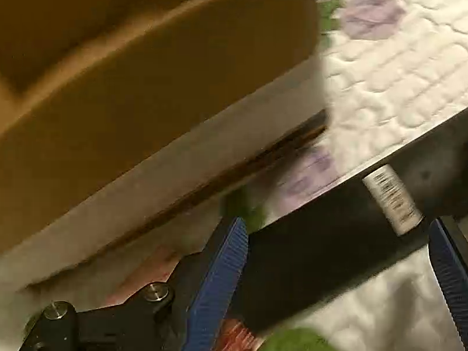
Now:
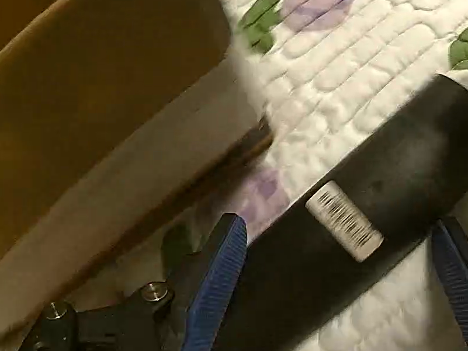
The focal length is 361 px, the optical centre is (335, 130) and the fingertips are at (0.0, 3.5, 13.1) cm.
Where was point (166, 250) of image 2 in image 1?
[227, 210]
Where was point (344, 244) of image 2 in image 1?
[390, 218]
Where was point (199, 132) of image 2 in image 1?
[271, 116]
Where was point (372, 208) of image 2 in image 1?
[418, 192]
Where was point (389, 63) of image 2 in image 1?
[429, 74]
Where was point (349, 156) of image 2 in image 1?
[403, 148]
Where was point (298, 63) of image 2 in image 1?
[352, 66]
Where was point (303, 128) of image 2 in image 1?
[355, 119]
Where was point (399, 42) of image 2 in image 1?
[439, 58]
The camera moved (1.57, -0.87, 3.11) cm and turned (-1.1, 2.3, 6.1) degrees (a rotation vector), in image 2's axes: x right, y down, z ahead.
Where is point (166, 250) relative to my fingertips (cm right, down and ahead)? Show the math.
In image 1: (227, 210)
Lens distortion: too large to triangulate
Depth ≈ 13.5 cm
Right of the camera ≈ -7.2 cm
Down from the camera ≈ 5.1 cm
From the fingertips = (right, down, depth) - fingertips = (-7.2, 5.1, 13.5) - (0.0, 3.5, 13.1) = (-7.2, 1.6, 0.4) cm
Would the fingertips close on that exact spot? no
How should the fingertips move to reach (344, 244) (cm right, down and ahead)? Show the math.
In image 1: (390, 218)
Lens distortion: small
With the camera's turn undone = (390, 218) rotated by (1.1, -2.3, -6.1) degrees = (384, 205)
Parallax in x = 384 - 344 = 40 px
Pixels from centre = 384 - 335 = 49 px
Depth = (focal length * move right - pixels from centre * move ahead) / parallax = (361 * 1.57 - 49 * 3.11) / 40 = (566.77 - 152.39) / 40 = 414.38 / 40 = 10.4 cm
Right of the camera = (x - centre x) * depth / focal length = (344 - 335) * 10.4 / 361 = 0.3 cm
Down from the camera = (y - centre y) * depth / focal length = (244 - 130) * 10.4 / 361 = 3.3 cm
From the fingertips = (right, down, depth) - fingertips = (0.3, 3.3, 10.4) - (0.0, 3.5, 13.1) = (0.3, -0.2, -2.7) cm
Would the fingertips close on that exact spot? maybe
